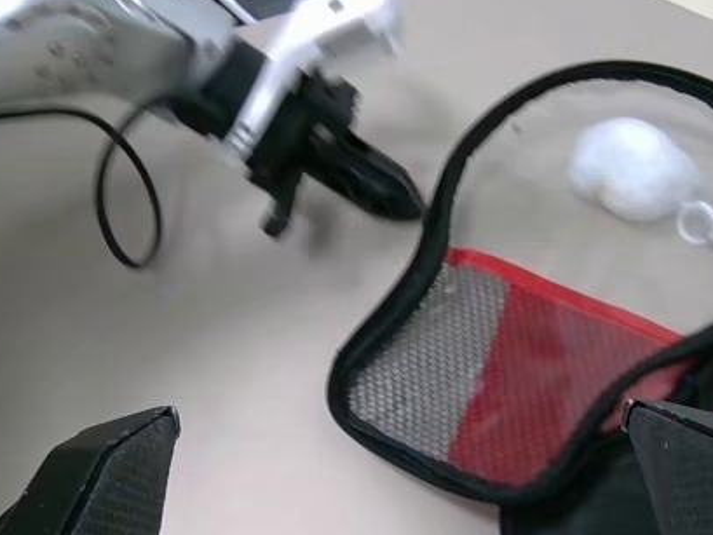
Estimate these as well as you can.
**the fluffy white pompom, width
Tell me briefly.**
Maybe 6.4 centimeters.

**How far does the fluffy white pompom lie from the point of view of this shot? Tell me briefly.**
Estimated at 35.6 centimeters.

